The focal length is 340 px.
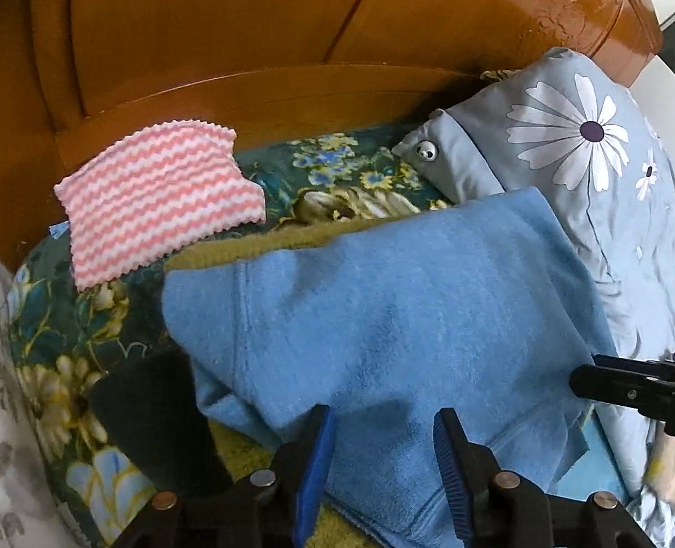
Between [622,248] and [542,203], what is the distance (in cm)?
53.4

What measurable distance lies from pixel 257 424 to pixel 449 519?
0.076 metres

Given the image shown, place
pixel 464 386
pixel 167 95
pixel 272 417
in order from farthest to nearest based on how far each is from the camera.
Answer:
pixel 167 95
pixel 464 386
pixel 272 417

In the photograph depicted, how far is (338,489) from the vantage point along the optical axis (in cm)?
9.7

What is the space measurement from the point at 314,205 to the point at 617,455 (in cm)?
57.3

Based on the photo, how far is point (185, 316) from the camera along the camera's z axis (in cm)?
10.3

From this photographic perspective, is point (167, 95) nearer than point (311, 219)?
Yes

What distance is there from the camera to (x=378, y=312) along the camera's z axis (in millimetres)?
119

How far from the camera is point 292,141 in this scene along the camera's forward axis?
17.47 inches

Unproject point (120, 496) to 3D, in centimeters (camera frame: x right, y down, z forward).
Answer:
(-19.7, 17.6, 19.7)

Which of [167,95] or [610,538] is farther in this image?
[167,95]

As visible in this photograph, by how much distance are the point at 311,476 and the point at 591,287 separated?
0.215m

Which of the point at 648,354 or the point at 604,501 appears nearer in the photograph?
the point at 604,501

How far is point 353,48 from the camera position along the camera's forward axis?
0.336 meters

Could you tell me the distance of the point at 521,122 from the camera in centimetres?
38.8

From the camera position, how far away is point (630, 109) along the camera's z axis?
0.379 meters

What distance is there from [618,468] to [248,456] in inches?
24.07

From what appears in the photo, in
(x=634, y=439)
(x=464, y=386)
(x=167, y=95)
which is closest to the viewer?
(x=464, y=386)

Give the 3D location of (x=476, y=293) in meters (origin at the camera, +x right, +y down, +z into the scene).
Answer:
(0.062, 0.008, 0.142)

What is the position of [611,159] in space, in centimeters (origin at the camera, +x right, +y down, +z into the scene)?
(39.1, -19.2, 35.6)

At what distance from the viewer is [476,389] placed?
0.411 feet

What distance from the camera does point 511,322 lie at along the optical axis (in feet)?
0.470

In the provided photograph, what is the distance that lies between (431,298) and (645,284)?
86.6cm
